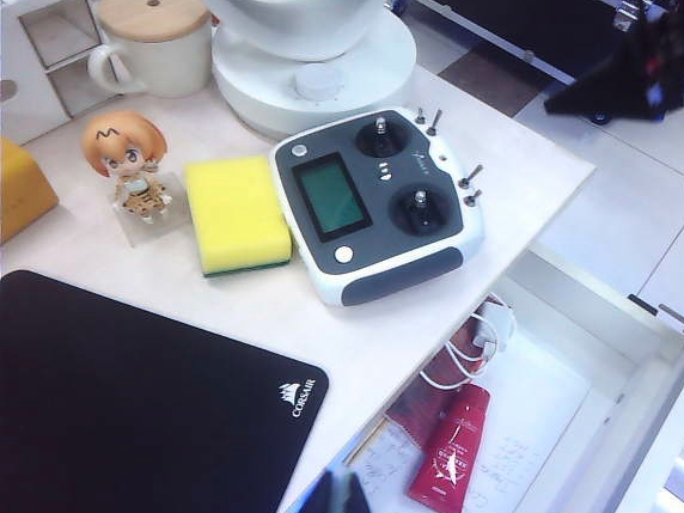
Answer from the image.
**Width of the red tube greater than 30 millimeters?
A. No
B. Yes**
B

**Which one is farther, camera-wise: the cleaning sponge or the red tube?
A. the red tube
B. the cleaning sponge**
A

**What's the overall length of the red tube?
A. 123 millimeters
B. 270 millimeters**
A

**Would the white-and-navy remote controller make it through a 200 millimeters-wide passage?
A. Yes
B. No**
A

